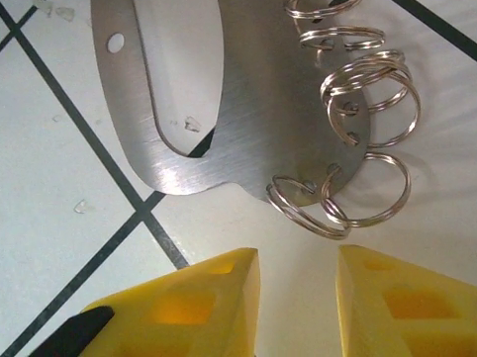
- In the wrist image, what vertical offset does the greyish metal plate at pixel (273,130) have from the end effector's pointing axis? [centimeters] Number only. Use signs: + is down.
= -2.0
- The coil on the left side of the tool?
= Nope
- Looking at the image, how far left or right of the fingertips is the greyish metal plate? [centimeters] Number only. Count right as positive.
= -0.7
